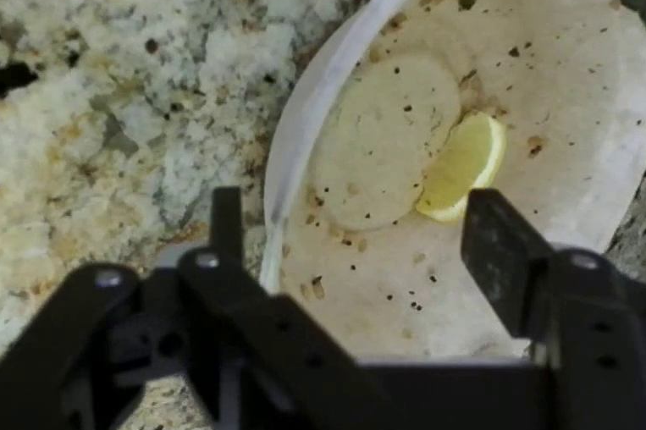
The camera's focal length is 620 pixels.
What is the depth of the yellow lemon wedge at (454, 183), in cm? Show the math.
True size ≈ 5.3 cm
Endpoints: (432, 219), (495, 119)
Size in the image = √((495 - 432)² + (219 - 119)²) = 118 px
Distance = focal length · true size / size in the image = 620 · 5.3 / 118 = 27.8 cm
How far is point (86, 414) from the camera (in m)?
0.10
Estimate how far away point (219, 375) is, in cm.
10.6
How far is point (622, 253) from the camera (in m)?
0.45
